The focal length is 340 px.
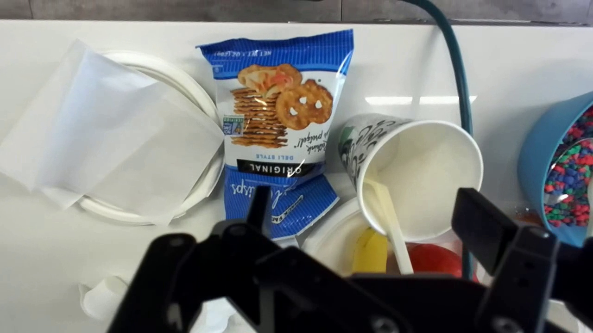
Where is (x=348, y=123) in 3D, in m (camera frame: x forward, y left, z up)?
(0.317, -0.046, 0.042)

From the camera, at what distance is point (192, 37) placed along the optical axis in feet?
0.922

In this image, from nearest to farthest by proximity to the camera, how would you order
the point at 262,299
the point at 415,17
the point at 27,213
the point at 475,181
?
1. the point at 262,299
2. the point at 475,181
3. the point at 27,213
4. the point at 415,17

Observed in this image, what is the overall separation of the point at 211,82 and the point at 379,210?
17.6cm

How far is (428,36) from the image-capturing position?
31.0cm

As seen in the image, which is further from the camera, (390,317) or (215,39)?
(215,39)

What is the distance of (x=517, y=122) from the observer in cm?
34.9

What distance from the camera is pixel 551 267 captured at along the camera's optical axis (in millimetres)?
91

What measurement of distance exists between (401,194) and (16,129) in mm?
306

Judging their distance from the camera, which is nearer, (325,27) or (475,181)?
(475,181)

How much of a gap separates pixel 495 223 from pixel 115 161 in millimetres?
277

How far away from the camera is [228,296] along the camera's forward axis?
0.116 metres

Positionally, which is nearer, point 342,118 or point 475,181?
point 475,181

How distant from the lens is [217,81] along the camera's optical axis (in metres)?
0.272

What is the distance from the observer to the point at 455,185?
0.251 meters

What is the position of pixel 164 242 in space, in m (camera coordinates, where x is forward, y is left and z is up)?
(0.105, 0.041, -0.023)

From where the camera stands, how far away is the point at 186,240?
4.20 inches

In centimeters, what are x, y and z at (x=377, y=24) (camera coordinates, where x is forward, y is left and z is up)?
(30.3, -7.0, 12.8)

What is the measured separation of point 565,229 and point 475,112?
0.155 meters

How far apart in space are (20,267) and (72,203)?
0.100 metres

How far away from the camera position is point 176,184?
0.304m

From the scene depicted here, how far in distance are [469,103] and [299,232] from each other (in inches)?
7.19

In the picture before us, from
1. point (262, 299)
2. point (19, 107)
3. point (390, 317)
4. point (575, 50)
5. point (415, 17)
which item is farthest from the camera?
point (415, 17)
